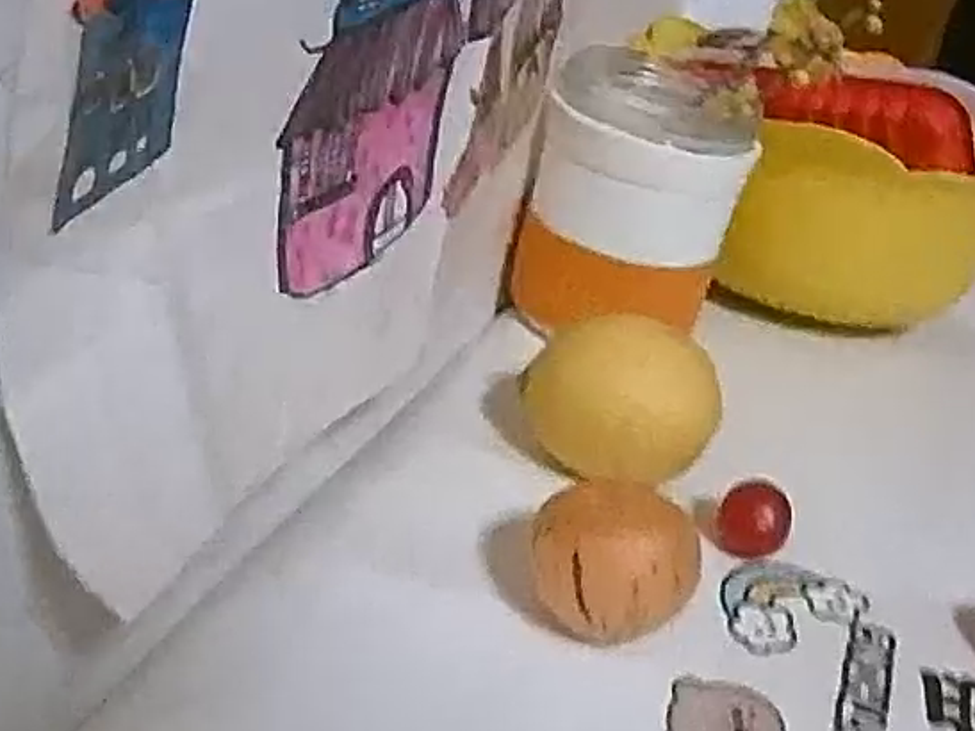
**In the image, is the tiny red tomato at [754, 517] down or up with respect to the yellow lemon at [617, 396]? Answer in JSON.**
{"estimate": "down"}

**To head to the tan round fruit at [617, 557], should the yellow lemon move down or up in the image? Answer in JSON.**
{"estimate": "down"}

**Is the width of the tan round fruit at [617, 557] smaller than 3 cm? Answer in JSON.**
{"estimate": false}

